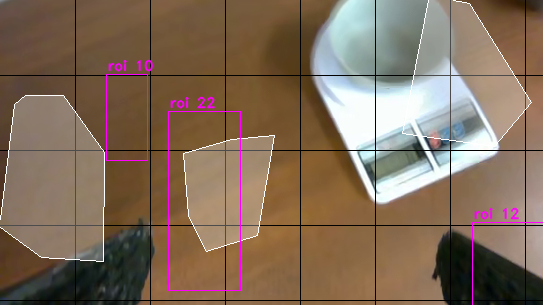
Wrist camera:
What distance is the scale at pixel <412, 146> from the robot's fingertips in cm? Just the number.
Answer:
26.5
